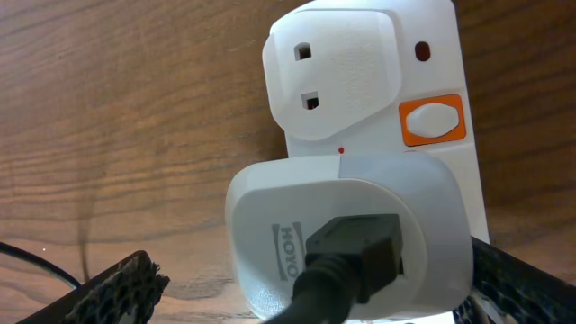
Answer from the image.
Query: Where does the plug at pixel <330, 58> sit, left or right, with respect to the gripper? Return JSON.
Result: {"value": "right"}
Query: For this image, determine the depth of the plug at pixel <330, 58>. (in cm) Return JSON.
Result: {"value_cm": 10.2}
